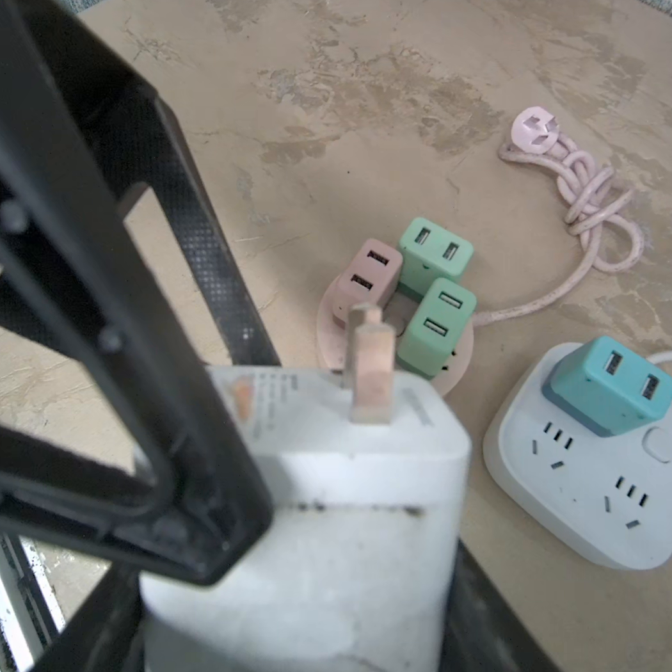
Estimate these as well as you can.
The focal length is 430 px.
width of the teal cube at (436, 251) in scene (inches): 1.5
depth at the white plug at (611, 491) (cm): 23.2
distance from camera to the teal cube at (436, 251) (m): 0.249
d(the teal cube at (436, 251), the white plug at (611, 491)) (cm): 15.2
